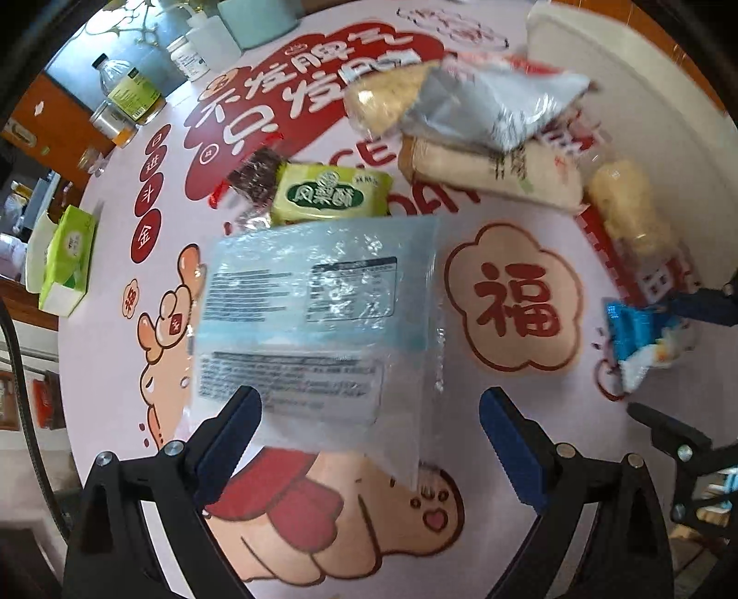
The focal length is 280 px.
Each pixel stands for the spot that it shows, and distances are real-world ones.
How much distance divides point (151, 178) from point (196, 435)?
338 mm

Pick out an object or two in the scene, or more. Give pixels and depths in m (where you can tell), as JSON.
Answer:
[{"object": "green tissue box", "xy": [68, 263]}, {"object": "pale blue packet", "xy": [318, 318], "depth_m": 0.122}]

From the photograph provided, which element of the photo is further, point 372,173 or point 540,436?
point 372,173

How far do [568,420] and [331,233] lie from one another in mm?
162

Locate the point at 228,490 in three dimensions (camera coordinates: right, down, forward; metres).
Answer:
(-0.093, 0.120, 0.146)

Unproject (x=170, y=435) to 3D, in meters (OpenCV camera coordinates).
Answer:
(-0.149, 0.094, 0.163)

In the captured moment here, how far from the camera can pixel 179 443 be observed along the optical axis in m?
0.065

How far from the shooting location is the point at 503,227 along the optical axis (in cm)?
14.7

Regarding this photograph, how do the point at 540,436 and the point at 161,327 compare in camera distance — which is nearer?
the point at 540,436

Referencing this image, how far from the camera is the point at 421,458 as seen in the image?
131 millimetres

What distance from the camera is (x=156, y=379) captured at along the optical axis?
0.574ft

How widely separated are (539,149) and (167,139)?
1.383ft

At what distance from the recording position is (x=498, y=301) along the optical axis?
0.459 feet

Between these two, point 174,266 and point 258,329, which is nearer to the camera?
point 258,329

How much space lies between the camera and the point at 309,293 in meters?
0.128

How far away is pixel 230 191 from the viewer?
0.196m

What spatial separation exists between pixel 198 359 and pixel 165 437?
0.318 feet

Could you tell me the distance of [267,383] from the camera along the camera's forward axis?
0.396ft
